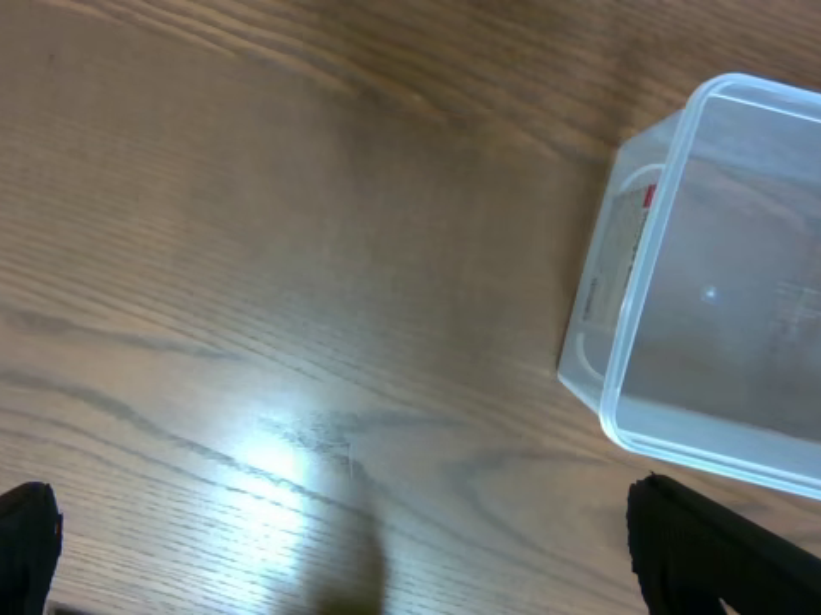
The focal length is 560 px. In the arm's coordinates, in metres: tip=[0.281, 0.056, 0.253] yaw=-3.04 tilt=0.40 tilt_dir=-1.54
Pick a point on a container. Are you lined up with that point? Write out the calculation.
Container: pixel (731, 361)
Where the gripper would land: (347, 335)
Error right in the picture ≈ 0.254 m
Error up in the picture ≈ -0.017 m
Picture right, in the arm's axes = (cos(yaw), sin(yaw)) = (cos(-3.04), sin(-3.04)) = (-0.995, -0.101)
Picture up, in the arm's axes = (-sin(yaw), cos(yaw)) = (0.101, -0.995)
Move = error right × picture right + error up × picture up = 0.254 × (-0.995, -0.101) + (-0.017) × (0.101, -0.995) = (-0.254, -0.009) m
Goal = tip + move = (0.281, 0.056) + (-0.254, -0.009) = (0.027, 0.047) m
Length of the move = √((-0.254)² + (-0.009)²) = 0.254 m
Lined up (within 0.02 m)? 0.254 ≥ 0.02, so no
